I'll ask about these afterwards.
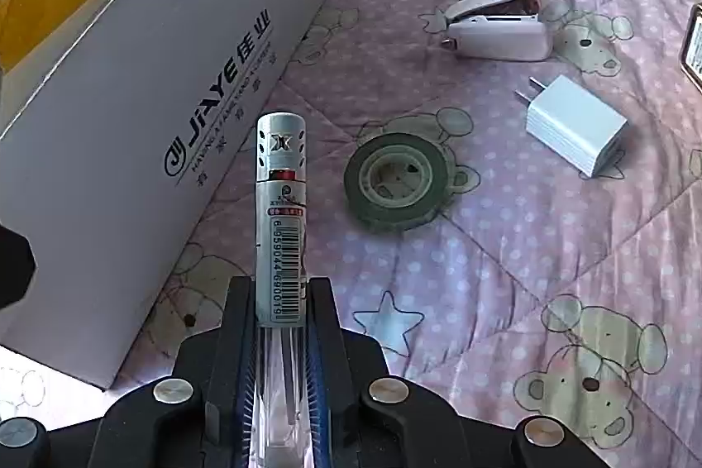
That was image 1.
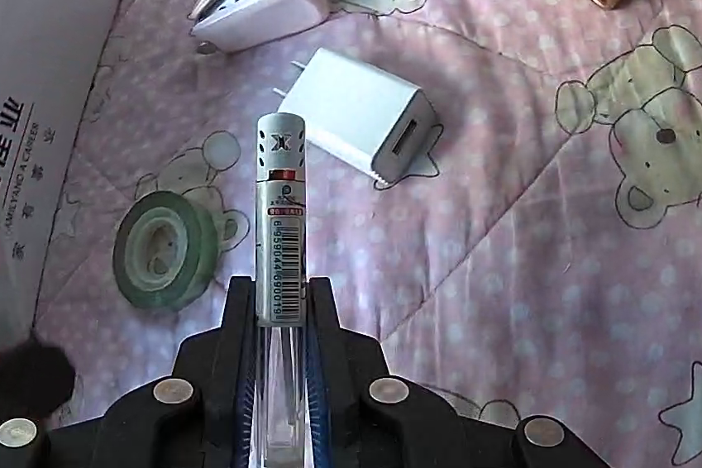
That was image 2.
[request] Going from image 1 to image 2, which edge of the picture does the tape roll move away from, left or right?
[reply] Right
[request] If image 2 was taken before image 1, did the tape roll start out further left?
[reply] Yes
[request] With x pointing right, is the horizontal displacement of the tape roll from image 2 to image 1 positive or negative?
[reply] Positive
